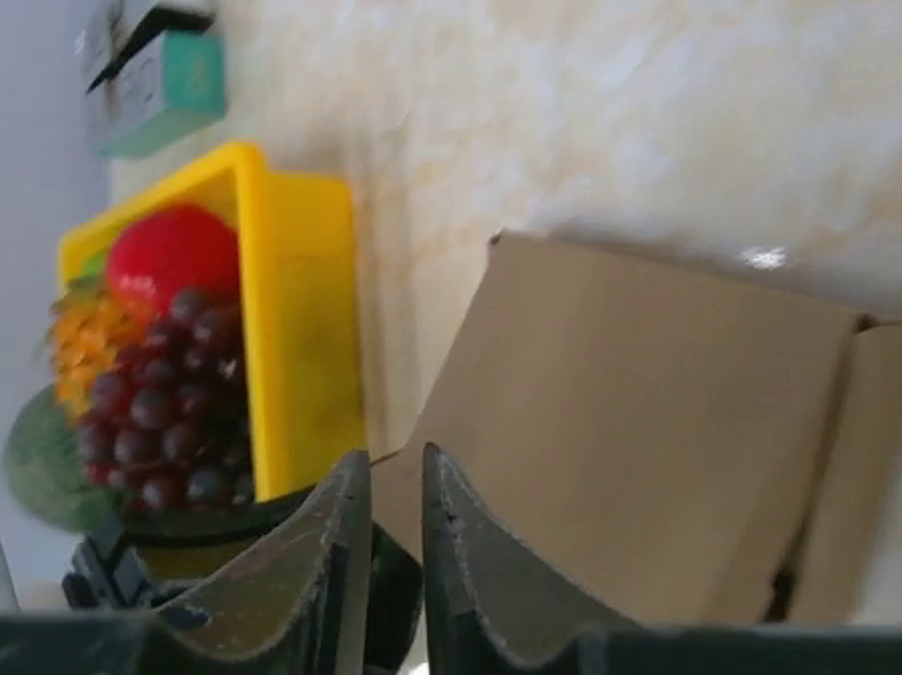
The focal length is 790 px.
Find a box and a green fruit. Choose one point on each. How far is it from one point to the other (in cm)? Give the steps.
Box: pixel (682, 431), depth ≈ 19.3 cm
Green fruit: pixel (41, 451), depth ≈ 51.7 cm
Offset across the image ≈ 31.7 cm
Depth offset = 51.7 - 19.3 = 32.4 cm
Straight-line distance = √(offset across the image² + depth offset²) = √(31.7² + 32.4²) = 45.3 cm
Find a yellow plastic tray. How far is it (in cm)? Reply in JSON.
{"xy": [289, 219], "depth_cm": 36.1}
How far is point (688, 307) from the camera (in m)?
0.203
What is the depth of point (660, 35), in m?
0.240
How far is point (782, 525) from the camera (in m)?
0.175
